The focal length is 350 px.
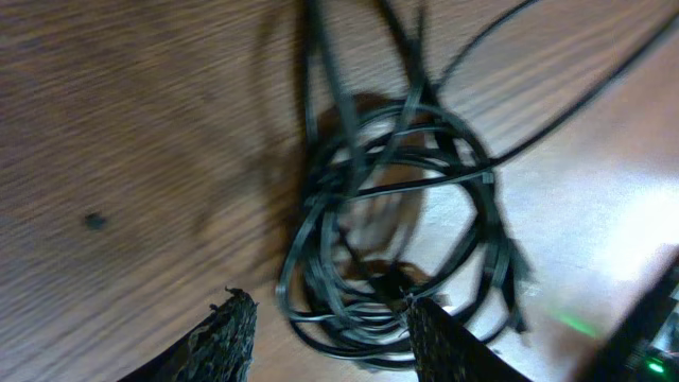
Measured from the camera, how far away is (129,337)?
4.47 inches

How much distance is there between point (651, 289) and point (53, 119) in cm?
56.4

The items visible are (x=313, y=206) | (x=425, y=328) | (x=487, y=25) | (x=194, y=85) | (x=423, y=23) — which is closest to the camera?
(x=425, y=328)

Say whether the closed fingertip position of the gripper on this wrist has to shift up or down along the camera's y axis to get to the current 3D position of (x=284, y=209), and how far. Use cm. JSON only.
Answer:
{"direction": "up", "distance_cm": 2.7}

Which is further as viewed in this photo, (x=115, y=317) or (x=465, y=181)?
(x=465, y=181)

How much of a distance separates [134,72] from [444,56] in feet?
0.427

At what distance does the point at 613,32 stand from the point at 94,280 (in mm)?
342

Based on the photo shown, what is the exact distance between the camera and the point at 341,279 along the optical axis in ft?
0.473

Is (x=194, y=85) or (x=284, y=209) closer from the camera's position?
(x=194, y=85)

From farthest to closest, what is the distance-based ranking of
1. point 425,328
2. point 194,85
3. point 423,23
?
point 423,23 > point 194,85 > point 425,328

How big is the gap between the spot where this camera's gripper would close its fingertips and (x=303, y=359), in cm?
7.5

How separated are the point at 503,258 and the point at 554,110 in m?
0.131

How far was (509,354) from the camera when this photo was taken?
0.263m

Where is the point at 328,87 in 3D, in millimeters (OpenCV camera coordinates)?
(-5, -40, 134)

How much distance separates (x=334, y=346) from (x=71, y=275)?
0.102 m

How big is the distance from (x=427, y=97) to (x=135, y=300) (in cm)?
13.8

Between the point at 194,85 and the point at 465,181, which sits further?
the point at 465,181

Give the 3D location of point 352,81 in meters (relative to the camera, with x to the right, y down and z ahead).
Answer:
(0.005, -0.045, 0.139)

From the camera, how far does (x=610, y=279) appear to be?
0.348 m

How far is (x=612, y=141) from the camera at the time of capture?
286 millimetres

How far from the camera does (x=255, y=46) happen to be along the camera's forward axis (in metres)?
0.116

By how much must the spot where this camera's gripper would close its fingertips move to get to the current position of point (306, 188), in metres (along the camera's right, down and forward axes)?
(-0.012, -0.035, 0.038)

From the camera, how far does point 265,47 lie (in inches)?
4.65

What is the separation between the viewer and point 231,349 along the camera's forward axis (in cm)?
7.3

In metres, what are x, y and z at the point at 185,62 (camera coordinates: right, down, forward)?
(-0.048, -0.040, 0.106)

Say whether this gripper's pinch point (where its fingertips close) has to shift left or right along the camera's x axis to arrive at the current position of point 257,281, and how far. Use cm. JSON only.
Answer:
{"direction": "left", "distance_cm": 3.2}

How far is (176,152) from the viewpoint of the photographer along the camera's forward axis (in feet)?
0.360
